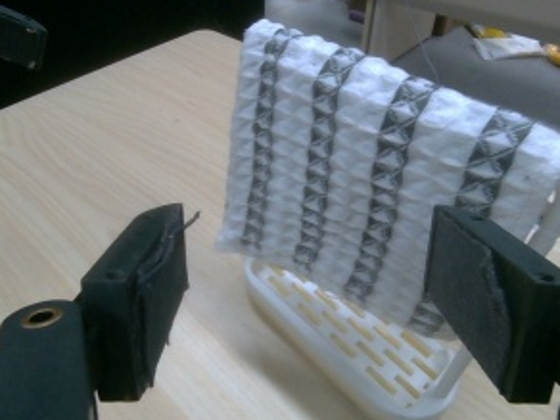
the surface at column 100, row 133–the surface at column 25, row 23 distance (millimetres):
268
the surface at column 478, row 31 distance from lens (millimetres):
2179
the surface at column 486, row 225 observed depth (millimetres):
88
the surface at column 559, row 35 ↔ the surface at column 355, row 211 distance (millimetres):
1553
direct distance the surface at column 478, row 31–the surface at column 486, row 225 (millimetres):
2497
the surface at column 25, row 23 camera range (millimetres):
209
